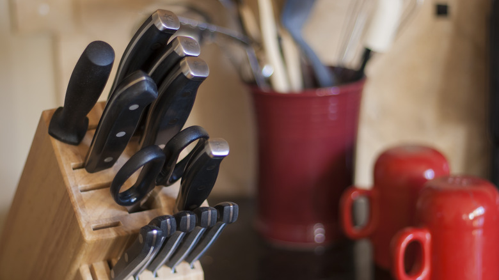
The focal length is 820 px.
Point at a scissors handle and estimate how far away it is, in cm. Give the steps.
Pixel: (144, 179)
Edge pixels: (117, 202), (160, 147)
Size in pixels = sqrt((160 - 117)**2 + (202 - 147)**2) = 70 px
True size ~ 6.0 cm
Distance from the camera = focal length * true size / size in pixels = 820 * 6.0 / 70 = 70.3 cm
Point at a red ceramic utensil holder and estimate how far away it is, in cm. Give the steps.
Pixel: (304, 161)
Edge pixels: (291, 247), (315, 89)
Size in pixels = sqrt((315 - 291)**2 + (247 - 89)**2) = 160 px
True size ~ 20.5 cm
Distance from the camera = focal length * true size / size in pixels = 820 * 20.5 / 160 = 105.1 cm
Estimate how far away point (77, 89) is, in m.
0.70
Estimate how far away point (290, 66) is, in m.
1.05
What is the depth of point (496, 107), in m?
1.13
